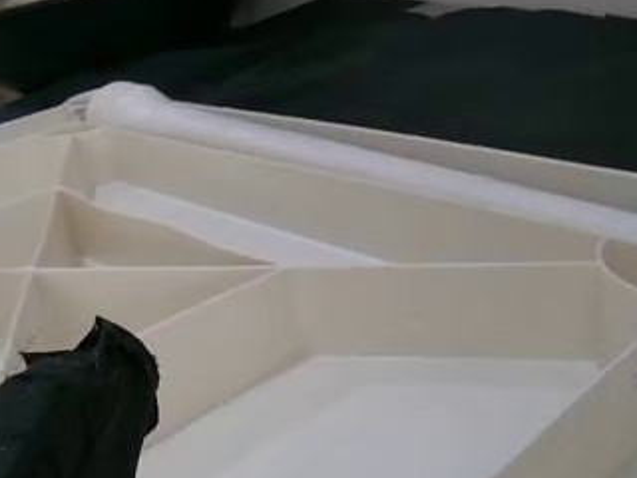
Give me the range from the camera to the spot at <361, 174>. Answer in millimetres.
347
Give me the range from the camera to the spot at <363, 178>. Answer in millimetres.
342
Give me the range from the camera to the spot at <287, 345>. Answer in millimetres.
251
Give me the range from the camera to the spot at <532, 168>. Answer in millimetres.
315
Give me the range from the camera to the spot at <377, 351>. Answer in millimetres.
246
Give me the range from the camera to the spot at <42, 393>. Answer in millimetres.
79
